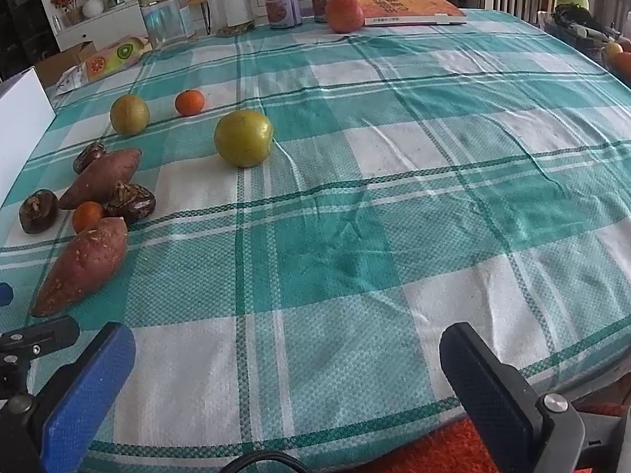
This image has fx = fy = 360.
> Pushing the book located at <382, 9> in a straight line until it touches the green-yellow fruit located at <242, 133>: which way does the book travel in the camera's view, left or right?
left
> Suppose a bug flipped the camera feed horizontally. Would the red fruit located at <343, 12> then show up to the right or left of the green-yellow fruit located at <242, 133>?
left
> In top-left-origin pixel coordinates, would checking whether the y of the book is below the y of the green-yellow fruit located at <242, 133> numerically return true?
yes
